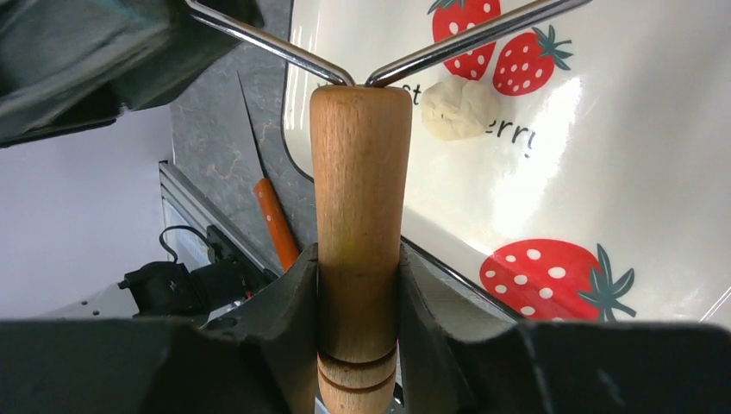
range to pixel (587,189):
20 cm.
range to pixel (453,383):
6 cm.
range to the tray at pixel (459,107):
21 cm.
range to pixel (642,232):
19 cm.
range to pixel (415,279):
10 cm.
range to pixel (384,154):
10 cm.
